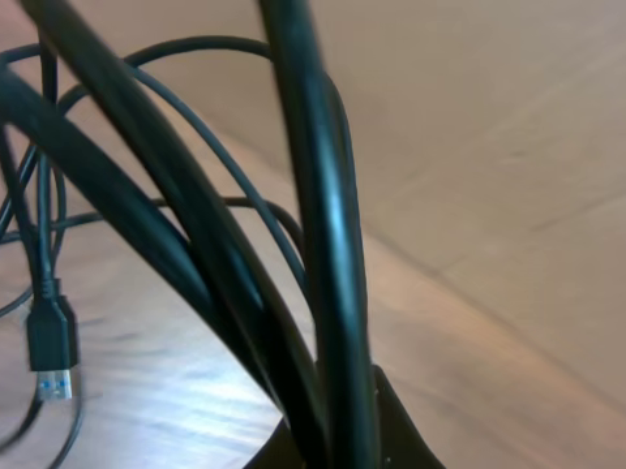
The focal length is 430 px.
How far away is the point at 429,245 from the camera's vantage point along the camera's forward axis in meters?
0.552

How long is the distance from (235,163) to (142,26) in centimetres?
16.8

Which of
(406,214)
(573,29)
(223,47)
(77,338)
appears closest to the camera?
(573,29)

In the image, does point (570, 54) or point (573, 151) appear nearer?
point (570, 54)

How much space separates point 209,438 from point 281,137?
0.326 m

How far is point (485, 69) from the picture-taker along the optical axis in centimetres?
34.2

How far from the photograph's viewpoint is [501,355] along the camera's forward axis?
62.0cm

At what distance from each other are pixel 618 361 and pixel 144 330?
0.656 m

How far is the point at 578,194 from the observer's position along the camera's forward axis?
400mm

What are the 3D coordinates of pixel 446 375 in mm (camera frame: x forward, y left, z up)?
(560, -182, -192)

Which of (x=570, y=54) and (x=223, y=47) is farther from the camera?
(x=223, y=47)

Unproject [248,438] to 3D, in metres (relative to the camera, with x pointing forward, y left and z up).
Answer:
(0.427, 0.063, -0.203)

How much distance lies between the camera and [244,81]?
1.505 feet

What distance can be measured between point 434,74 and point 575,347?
49.5 cm

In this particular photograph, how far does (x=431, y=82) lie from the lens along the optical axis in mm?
372

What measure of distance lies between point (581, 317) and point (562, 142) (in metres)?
0.306

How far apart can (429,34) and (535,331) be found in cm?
48.8

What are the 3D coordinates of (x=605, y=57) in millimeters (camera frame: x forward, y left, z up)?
(296, -220, 133)

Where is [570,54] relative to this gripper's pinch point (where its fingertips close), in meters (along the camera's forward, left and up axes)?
(0.210, -0.189, 0.173)

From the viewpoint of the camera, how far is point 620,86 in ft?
1.008

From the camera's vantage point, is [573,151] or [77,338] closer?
[573,151]

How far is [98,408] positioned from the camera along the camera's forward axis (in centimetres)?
38.5

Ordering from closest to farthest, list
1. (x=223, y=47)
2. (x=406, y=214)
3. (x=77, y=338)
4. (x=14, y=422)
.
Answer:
1. (x=14, y=422)
2. (x=77, y=338)
3. (x=223, y=47)
4. (x=406, y=214)

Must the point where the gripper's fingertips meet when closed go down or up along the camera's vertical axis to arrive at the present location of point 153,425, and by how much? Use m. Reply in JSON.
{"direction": "down", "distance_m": 0.139}

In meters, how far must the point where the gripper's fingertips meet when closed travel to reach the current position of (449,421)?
0.519

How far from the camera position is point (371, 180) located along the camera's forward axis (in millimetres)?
499

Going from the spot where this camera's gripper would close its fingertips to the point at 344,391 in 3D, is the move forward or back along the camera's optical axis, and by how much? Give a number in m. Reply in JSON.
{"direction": "back", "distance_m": 0.035}
